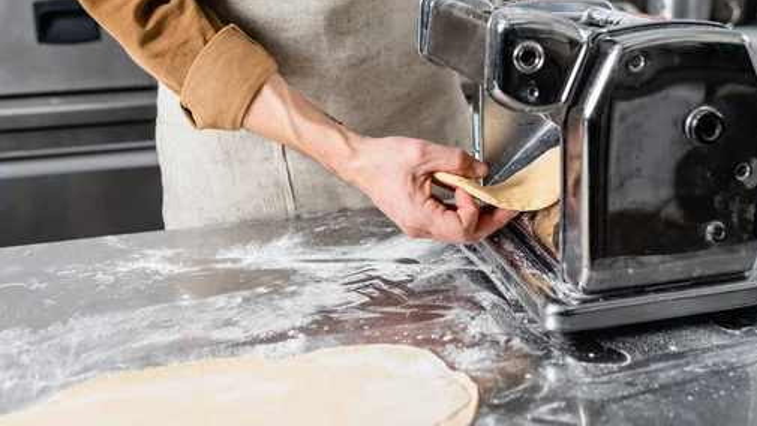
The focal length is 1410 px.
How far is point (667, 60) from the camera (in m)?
1.043
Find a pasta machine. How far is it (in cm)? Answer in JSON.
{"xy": [616, 155], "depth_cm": 105.1}
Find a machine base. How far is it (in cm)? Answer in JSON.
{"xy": [613, 302], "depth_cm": 108.4}
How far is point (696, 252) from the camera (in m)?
1.089
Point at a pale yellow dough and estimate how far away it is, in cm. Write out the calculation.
Location: (519, 185)
Opposite edges: (436, 180), (561, 180)
Size in pixels = 561 - 436 = 125 px
Physical size ≈ 10.3 cm
Distance = focal length × physical size / size in pixels = 1410 × 10.3 / 125 = 116.2 cm
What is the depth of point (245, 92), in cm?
127.9
